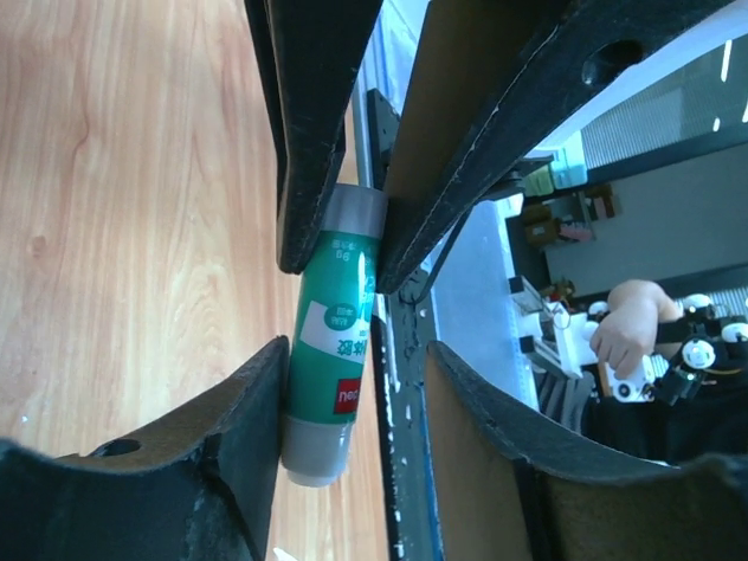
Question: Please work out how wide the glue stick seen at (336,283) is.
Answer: 0.018 meters.

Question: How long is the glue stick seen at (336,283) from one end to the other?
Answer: 0.075 meters.

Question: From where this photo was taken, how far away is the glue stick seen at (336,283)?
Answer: 0.124 meters.

